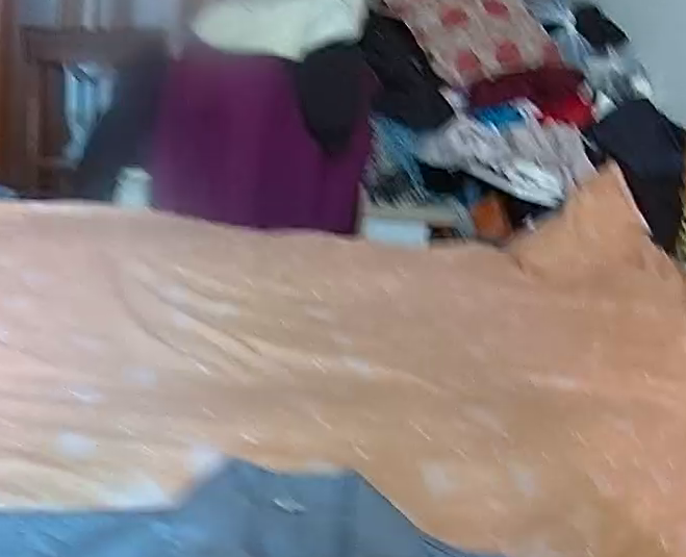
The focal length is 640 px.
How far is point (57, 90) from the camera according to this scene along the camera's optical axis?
1.867 metres

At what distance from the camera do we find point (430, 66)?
1689mm

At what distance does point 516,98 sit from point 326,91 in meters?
0.549

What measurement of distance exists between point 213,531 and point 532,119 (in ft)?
5.085

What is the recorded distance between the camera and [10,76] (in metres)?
1.841

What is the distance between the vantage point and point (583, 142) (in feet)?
5.148

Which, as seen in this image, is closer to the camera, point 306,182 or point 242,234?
point 242,234

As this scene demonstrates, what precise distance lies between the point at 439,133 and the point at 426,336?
37.09 inches

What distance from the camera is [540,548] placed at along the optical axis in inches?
18.82

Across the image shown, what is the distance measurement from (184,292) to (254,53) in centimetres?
84.4

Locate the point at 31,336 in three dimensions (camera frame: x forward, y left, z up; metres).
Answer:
(0.612, 0.321, -0.053)

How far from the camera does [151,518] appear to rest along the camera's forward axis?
383 millimetres

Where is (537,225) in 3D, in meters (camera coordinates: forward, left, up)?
(1.441, -0.452, 0.139)

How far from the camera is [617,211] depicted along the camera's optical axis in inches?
54.50

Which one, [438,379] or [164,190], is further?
[164,190]

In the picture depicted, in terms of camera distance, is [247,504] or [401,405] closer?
[247,504]

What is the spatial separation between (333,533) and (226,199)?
3.935 feet

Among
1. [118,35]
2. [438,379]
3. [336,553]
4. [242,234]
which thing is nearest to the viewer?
[336,553]

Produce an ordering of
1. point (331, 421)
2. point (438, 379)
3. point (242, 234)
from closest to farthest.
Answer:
point (331, 421) < point (438, 379) < point (242, 234)

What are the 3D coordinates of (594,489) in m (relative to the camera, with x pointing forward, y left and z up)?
(0.585, -0.261, -0.187)

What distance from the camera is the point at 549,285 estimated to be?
1.253m

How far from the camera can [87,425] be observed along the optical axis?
0.482 meters

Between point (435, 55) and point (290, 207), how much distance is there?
1.996ft
